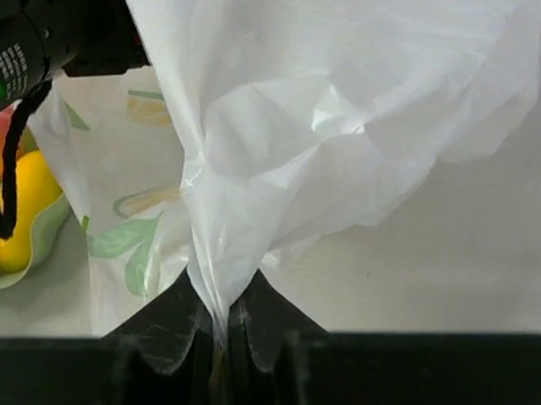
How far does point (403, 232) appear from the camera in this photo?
0.332 metres

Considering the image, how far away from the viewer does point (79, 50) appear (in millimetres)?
286

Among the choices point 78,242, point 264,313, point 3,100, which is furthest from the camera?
point 78,242

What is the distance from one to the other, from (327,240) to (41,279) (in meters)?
0.266

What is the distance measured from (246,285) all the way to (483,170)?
25.7 cm

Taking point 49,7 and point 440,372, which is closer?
point 440,372

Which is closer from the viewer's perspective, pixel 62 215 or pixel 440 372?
pixel 440 372

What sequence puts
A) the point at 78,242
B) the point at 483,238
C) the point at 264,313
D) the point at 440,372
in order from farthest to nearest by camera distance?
the point at 78,242, the point at 483,238, the point at 264,313, the point at 440,372

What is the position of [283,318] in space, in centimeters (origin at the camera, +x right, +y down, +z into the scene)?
(0.2, 2.0, 9.0)

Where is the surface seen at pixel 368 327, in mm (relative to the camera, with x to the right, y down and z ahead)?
(58, 74, 319)

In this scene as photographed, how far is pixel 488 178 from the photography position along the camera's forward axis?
323 millimetres

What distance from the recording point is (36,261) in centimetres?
43.4

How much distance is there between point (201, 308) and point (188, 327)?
0.013 meters

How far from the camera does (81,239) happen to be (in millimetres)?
447

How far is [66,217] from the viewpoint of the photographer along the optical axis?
0.463 meters

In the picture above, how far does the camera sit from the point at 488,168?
0.326 meters

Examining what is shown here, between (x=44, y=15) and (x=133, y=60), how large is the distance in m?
0.070

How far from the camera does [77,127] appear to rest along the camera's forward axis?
1.158ft

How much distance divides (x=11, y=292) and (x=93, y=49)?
0.273 metres

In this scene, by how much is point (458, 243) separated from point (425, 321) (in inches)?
1.95

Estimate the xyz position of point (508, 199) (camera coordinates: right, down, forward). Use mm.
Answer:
(138, -2, 314)

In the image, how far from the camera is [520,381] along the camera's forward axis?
3.3 cm

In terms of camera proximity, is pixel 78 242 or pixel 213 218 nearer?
pixel 213 218
